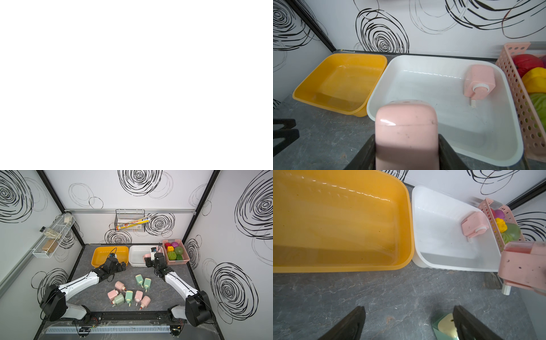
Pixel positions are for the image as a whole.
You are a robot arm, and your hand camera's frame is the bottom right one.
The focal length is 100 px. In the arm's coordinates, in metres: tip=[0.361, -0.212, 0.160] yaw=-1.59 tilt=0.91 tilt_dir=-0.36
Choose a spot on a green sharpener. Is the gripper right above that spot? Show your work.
Green sharpener: at (444, 327)
Spot straight below the gripper: (383, 301)
Gap right in the picture ≈ 0.129 m
Gap up in the picture ≈ -0.050 m
Picture right, in the arm's axes = (cos(yaw), sin(yaw)) = (cos(-1.59), sin(-1.59)) = (-0.019, -1.000)
Picture up, in the arm's axes = (-sin(yaw), cos(yaw)) = (1.000, -0.019)
Move = gap right × picture right + gap up × picture up = 0.129 × (-0.019, -1.000) + (-0.050) × (1.000, -0.019) = (-0.052, -0.128) m
Target = tip + move = (0.361, -0.212) + (-0.052, -0.128) = (0.309, -0.340) m
Distance to move = √((-0.052)² + (-0.128)²) = 0.138 m
Lined up (within 0.02 m)? 0.138 ≥ 0.02, so no
